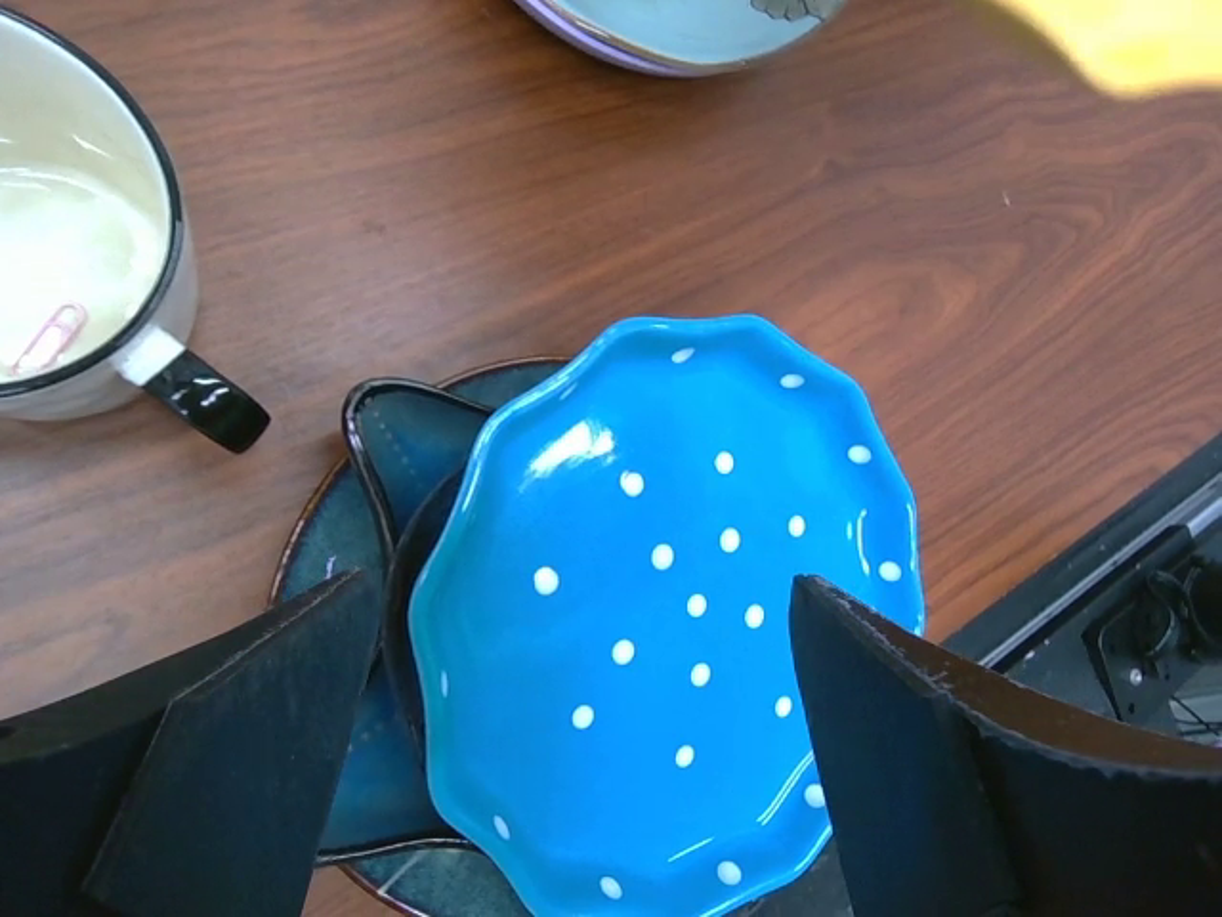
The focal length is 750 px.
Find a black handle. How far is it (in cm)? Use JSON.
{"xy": [188, 386], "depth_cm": 18.5}
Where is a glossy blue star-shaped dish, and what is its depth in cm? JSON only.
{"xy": [617, 740], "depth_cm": 23.6}
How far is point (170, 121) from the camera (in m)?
0.250
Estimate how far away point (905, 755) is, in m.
0.090
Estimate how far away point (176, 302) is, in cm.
19.3
